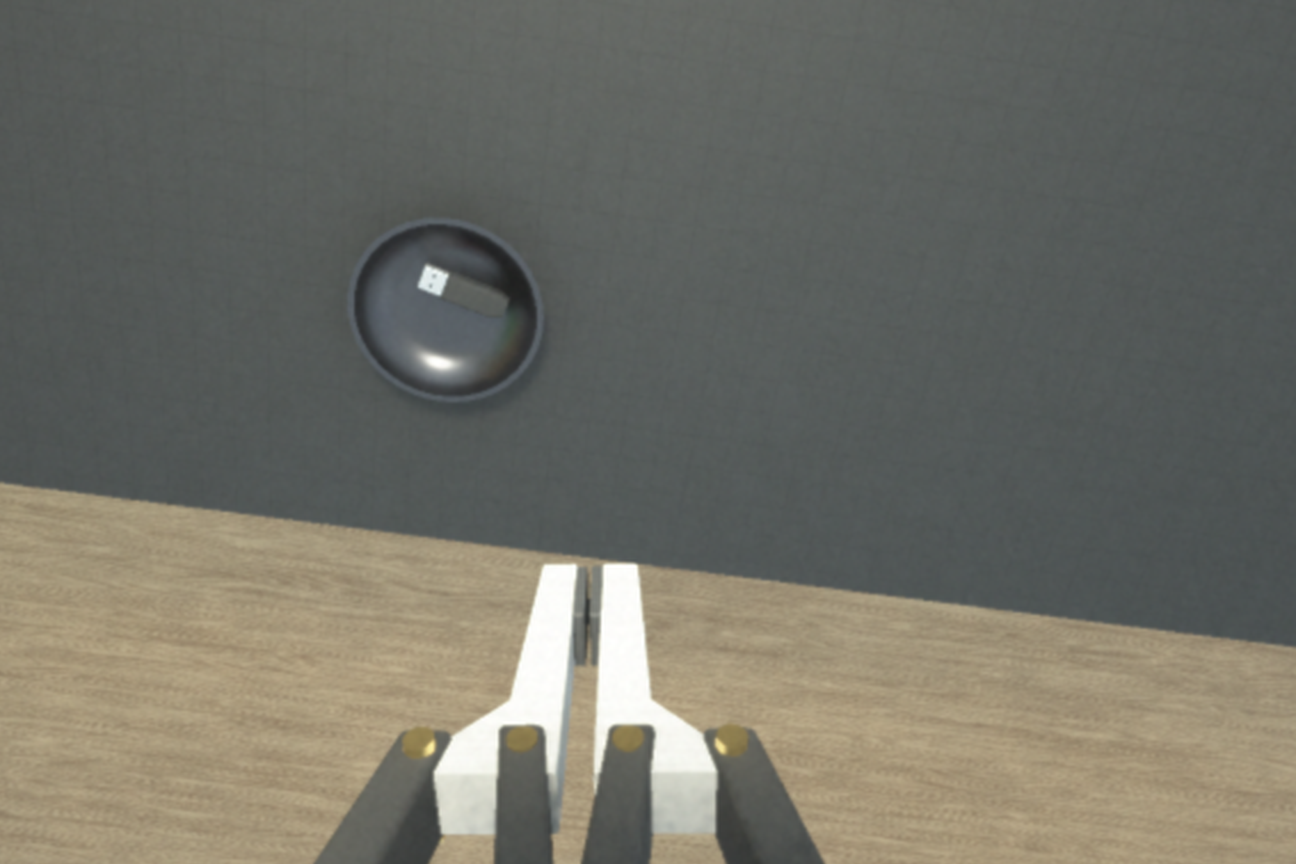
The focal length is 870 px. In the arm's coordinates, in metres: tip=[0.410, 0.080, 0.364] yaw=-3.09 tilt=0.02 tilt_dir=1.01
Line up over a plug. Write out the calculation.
Plug: at (465, 291)
Going straight down, the gripper lands at: (621, 227)
Offset right in the image ≈ -0.079 m
Offset up in the image ≈ -0.028 m
Image right, in the arm's axes = (cos(yaw), sin(yaw)) = (cos(-3.09), sin(-3.09)) = (-0.999, -0.052)
Image up, in the arm's axes = (-sin(yaw), cos(yaw)) = (0.052, -0.999)
Move = offset right × image right + offset up × image up = -0.079 × (-0.999, -0.052) + (-0.028) × (0.052, -0.999) = (0.077, 0.032) m
Goal = tip + move = (0.410, 0.080) + (0.077, 0.032) = (0.487, 0.112) m
Distance to move = √(0.077² + 0.032²) = 0.083 m
Lined up before moving (within 0.02 m)? 0.083 ≥ 0.02, so no
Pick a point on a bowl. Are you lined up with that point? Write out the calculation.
Bowl: at (437, 328)
Going straight down, the gripper lands at: (621, 227)
Offset right in the image ≈ -0.097 m
Offset up in the image ≈ -0.051 m
Image right, in the arm's axes = (cos(yaw), sin(yaw)) = (cos(-3.09), sin(-3.09)) = (-0.999, -0.052)
Image up, in the arm's axes = (-sin(yaw), cos(yaw)) = (0.052, -0.999)
Move = offset right × image right + offset up × image up = -0.097 × (-0.999, -0.052) + (-0.051) × (0.052, -0.999) = (0.094, 0.056) m
Goal = tip + move = (0.410, 0.080) + (0.094, 0.056) = (0.504, 0.136) m
Distance to move = √(0.094² + 0.056²) = 0.109 m
Lined up (within 0.02 m)? 0.109 ≥ 0.02, so no
